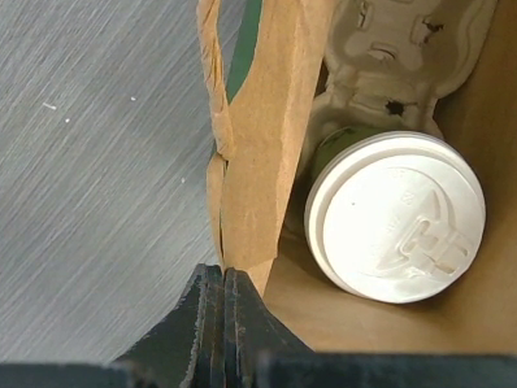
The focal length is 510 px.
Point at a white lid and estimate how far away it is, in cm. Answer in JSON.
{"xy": [395, 213], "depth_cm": 25.1}
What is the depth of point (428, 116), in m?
0.315
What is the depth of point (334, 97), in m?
0.313
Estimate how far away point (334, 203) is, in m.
0.250
